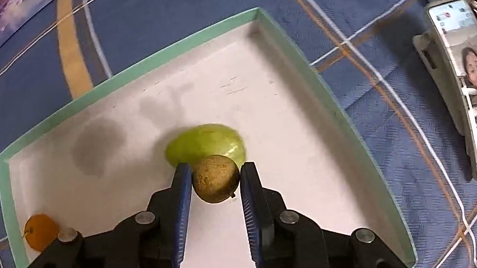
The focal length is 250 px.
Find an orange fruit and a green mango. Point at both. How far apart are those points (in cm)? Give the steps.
Orange fruit: at (40, 230), depth ≈ 15.2 cm
Green mango: at (198, 142), depth ≈ 15.1 cm
Offset across the image ≈ 15.4 cm
Depth offset = 15.2 - 15.1 = 0.1 cm
Distance = √(offset across the image² + depth offset²) = √(15.4² + 0.1²) = 15.4 cm
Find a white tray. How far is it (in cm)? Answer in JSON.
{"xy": [91, 167], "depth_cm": 19.3}
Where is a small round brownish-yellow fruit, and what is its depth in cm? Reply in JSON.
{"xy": [214, 172], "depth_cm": 11.6}
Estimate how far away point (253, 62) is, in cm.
20.4
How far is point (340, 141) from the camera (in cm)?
16.1
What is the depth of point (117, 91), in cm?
20.1
